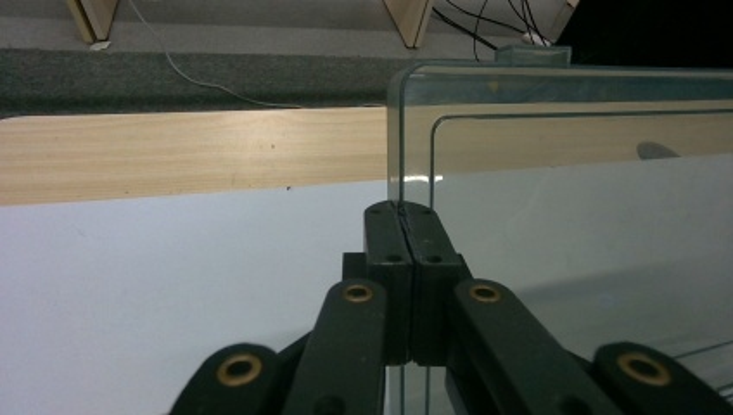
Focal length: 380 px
Prompt: Taking point [159, 363] as the reference, how far behind it is point [83, 130] in depth?
Response: About 9.6 cm.

Prompt: What's the depth to point [28, 365]?
Response: About 15.7 cm.

Prompt: What depth does the camera see point [260, 258] at?
Response: About 20.5 cm.

Prompt: So how far away from us is point [351, 213] in this picture?
Response: About 23.3 cm.

Prompt: what is distance of point [42, 61] to the camera
Response: About 120.6 cm.

Prompt: Length of the straight line joining point [159, 363] and point [42, 61]?
Response: About 151.4 cm.

